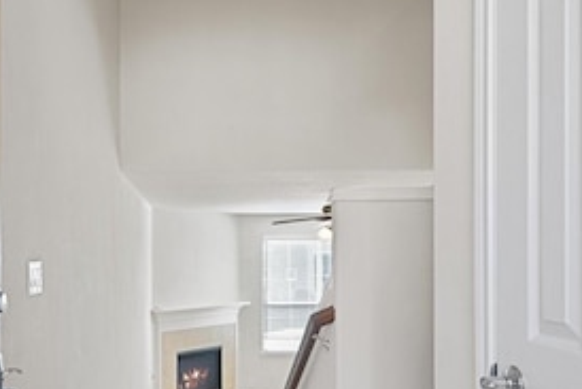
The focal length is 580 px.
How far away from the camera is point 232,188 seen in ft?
15.2

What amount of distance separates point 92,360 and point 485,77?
7.59ft

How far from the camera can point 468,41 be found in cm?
141

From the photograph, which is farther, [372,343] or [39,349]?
[372,343]

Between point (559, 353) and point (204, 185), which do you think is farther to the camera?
point (204, 185)

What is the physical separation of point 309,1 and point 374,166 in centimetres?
113

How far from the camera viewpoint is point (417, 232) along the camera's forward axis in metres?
2.55

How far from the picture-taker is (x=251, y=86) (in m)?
3.86

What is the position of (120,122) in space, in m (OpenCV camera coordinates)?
(-1.11, -0.46, 3.69)

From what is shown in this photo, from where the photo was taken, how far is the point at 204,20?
152 inches

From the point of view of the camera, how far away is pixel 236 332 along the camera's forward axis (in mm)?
7544

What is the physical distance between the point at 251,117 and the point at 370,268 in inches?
66.5

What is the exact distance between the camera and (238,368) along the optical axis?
24.8 ft

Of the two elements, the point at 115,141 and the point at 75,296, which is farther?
the point at 115,141

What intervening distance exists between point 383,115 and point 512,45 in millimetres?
2706

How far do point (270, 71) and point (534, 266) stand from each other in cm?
295

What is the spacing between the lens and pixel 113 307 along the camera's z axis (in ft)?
11.6

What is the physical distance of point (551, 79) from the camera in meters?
1.14

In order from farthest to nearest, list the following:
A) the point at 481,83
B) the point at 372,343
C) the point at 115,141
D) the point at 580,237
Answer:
the point at 115,141
the point at 372,343
the point at 481,83
the point at 580,237

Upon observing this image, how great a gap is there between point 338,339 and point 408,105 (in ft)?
6.52

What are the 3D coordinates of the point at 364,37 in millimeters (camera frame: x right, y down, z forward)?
(414, -960, 4003)

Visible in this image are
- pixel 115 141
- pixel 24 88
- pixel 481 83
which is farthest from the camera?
pixel 115 141

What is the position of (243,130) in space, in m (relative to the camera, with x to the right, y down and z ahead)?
(-0.33, -0.39, 3.82)
